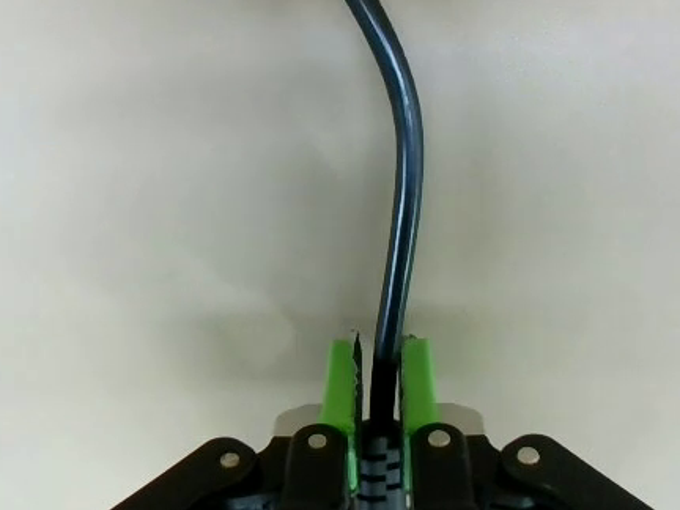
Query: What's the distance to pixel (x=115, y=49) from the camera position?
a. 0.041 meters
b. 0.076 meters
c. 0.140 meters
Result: c
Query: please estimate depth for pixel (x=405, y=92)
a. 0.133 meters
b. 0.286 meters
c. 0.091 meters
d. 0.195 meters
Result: a
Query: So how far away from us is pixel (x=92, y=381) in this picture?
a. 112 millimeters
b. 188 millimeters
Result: b
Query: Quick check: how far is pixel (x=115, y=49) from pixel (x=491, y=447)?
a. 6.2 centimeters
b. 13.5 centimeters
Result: b
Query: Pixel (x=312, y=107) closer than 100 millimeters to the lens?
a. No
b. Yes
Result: a
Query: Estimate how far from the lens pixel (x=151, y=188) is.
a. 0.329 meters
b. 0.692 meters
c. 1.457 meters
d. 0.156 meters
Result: d
